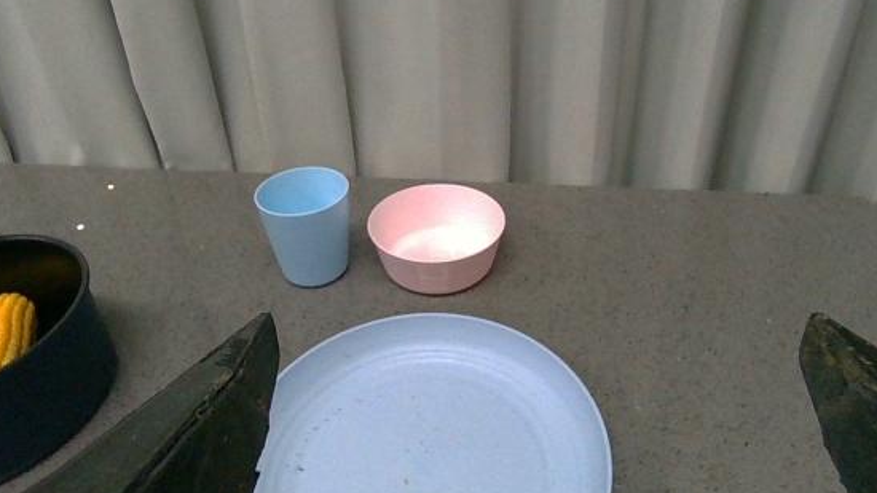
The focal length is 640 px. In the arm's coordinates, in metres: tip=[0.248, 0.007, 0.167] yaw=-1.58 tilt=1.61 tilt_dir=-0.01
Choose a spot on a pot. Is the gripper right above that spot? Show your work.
Pot: pixel (27, 370)
Going straight down, the gripper lands: below the picture
Offset right in the picture ~ -0.279 m
Offset up in the picture ~ 0.200 m
Picture right, in the arm's axes = (cos(yaw), sin(yaw)) = (cos(-1.58), sin(-1.58)) = (-0.009, -1.000)
Picture up, in the arm's axes = (-sin(yaw), cos(yaw)) = (1.000, -0.009)
Move = offset right * picture right + offset up * picture up = -0.279 * (-0.009, -1.000) + 0.200 * (1.000, -0.009) = (0.203, 0.277) m
Goal = tip + move = (0.248, 0.007) + (0.203, 0.277) = (0.451, 0.284) m
Distance to move = sqrt(0.203**2 + 0.277**2) = 0.343 m
Lined up (within 0.02 m)? 0.343 >= 0.02, so no
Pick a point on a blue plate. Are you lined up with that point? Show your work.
Blue plate: pixel (426, 434)
Going straight down, the gripper lands: below the picture
Offset right in the picture ~ -0.047 m
Offset up in the picture ~ 0.210 m
Picture right, in the arm's axes = (cos(yaw), sin(yaw)) = (cos(-1.58), sin(-1.58)) = (-0.009, -1.000)
Picture up, in the arm's axes = (-sin(yaw), cos(yaw)) = (1.000, -0.009)
Move = offset right * picture right + offset up * picture up = -0.047 * (-0.009, -1.000) + 0.210 * (1.000, -0.009) = (0.210, 0.045) m
Goal = tip + move = (0.248, 0.007) + (0.210, 0.045) = (0.458, 0.052) m
Distance to move = sqrt(0.210**2 + 0.045**2) = 0.215 m
Lined up (within 0.02 m)? 0.215 >= 0.02, so no
